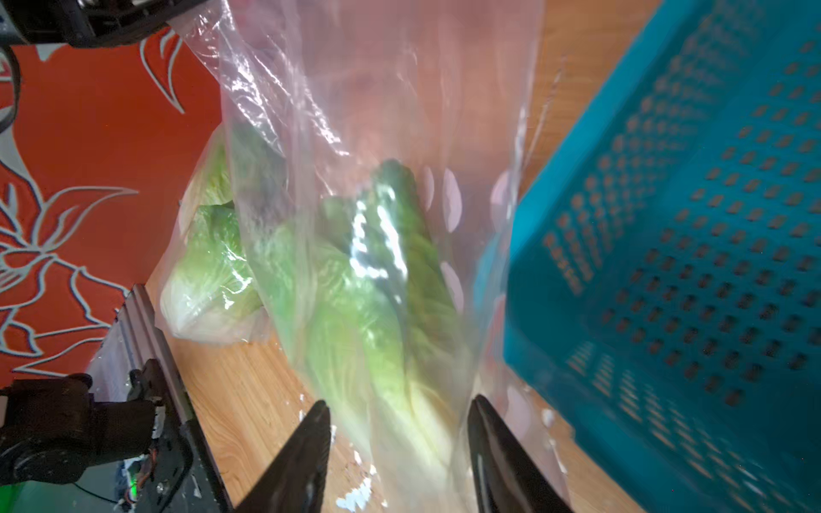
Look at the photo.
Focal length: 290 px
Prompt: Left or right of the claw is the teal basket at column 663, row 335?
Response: From what I can see, right.

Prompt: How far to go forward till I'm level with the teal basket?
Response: 7.1 centimeters.

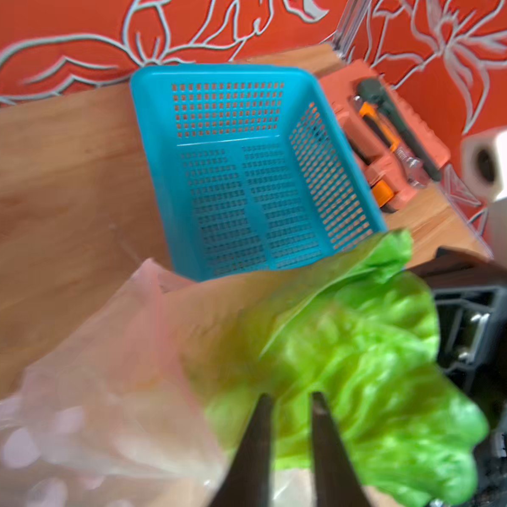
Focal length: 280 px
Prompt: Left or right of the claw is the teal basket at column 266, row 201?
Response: From what I can see, left.

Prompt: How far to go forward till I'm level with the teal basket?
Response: 37.7 centimeters.

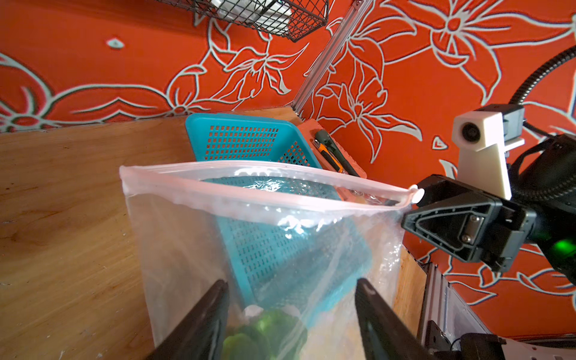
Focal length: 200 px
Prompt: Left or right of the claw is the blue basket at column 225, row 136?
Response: From what I can see, left.

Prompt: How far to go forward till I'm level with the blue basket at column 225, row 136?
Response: 34.5 centimeters.

